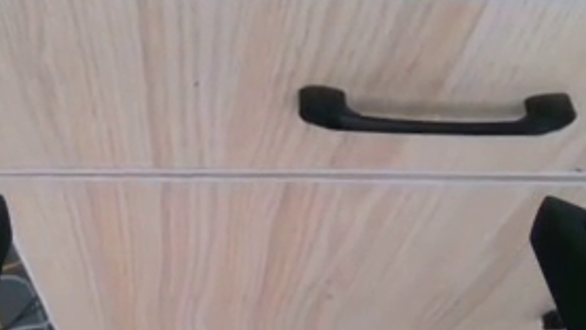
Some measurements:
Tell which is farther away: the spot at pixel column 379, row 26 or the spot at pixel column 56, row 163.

The spot at pixel column 56, row 163

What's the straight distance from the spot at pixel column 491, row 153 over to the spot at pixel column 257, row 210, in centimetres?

~12.4 cm

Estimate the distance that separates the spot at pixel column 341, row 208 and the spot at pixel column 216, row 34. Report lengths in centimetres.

~14.9 cm

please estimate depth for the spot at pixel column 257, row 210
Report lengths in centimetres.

~38.6 cm

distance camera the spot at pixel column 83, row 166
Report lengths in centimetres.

~33.6 cm

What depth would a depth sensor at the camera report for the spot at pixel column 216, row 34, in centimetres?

~27.3 cm

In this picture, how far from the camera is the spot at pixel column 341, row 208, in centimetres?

~39.1 cm

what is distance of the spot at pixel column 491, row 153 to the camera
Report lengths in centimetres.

~35.8 cm

